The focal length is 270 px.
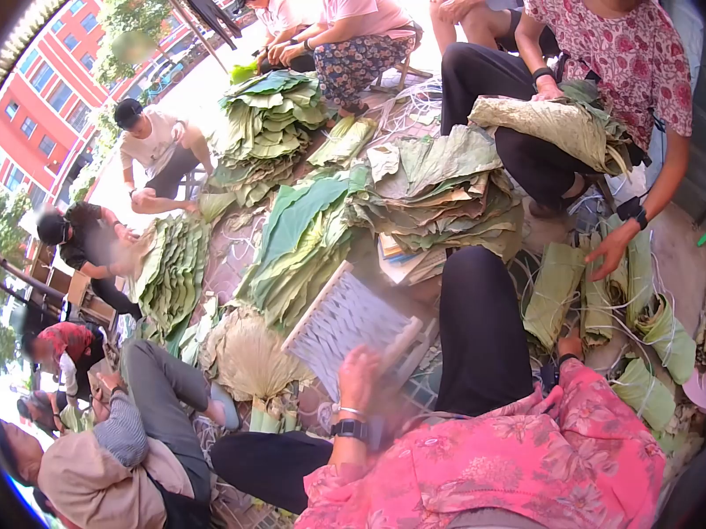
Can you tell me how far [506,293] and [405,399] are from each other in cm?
45.9

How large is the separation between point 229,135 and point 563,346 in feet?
4.840

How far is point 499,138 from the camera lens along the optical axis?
0.424m

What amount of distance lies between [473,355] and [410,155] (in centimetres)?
53.2

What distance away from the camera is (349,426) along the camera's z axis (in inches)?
16.22

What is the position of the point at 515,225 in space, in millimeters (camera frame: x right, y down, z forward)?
(387, -90, 558)

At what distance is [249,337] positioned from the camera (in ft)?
2.823

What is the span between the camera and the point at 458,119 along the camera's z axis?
2.259 feet

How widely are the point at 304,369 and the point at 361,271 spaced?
1.174 ft

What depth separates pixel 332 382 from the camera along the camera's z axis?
0.579 meters

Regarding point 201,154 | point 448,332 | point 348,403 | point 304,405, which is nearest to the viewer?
point 448,332

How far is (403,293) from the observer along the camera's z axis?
0.779m

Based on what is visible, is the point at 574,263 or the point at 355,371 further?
the point at 574,263

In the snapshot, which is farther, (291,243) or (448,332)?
(291,243)

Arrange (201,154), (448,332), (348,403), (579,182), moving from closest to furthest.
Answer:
(448,332) → (348,403) → (579,182) → (201,154)

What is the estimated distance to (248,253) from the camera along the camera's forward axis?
111.4 centimetres

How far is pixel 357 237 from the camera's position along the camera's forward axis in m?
0.755

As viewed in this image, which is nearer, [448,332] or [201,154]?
[448,332]

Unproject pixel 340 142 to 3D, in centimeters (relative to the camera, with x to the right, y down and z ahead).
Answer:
(-5.8, -52.7, 109.3)

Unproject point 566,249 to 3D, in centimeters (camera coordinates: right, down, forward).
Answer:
(58.1, -3.6, 57.0)

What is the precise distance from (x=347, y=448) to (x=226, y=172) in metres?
1.229

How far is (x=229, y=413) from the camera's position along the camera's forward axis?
77.4 cm

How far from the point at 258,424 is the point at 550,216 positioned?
1116 mm
